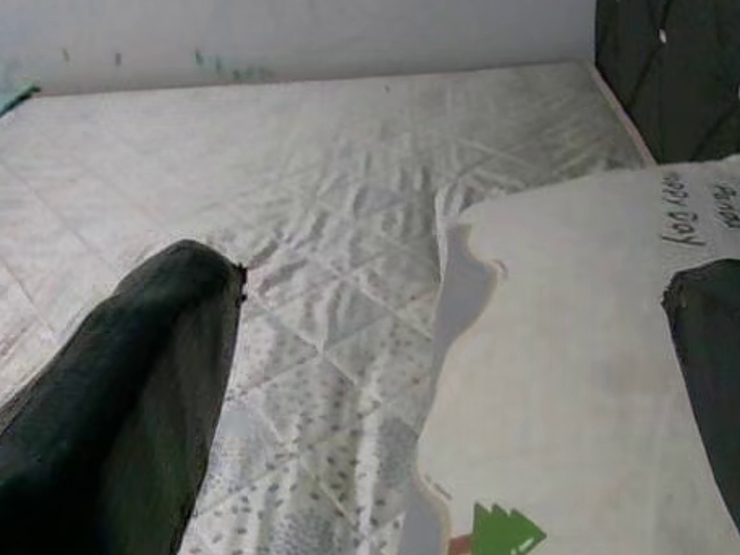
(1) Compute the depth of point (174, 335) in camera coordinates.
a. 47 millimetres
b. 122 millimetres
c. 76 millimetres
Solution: c. 76 millimetres
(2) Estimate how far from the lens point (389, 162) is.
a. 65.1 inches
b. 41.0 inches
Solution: b. 41.0 inches
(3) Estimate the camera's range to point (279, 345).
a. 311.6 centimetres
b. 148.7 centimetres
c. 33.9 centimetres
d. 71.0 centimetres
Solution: d. 71.0 centimetres
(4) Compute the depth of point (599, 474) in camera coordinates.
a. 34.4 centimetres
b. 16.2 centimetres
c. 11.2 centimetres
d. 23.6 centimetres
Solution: a. 34.4 centimetres
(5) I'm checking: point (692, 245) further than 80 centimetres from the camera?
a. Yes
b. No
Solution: b. No
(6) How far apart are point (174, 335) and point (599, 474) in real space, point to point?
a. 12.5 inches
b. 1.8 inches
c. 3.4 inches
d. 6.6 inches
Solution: a. 12.5 inches
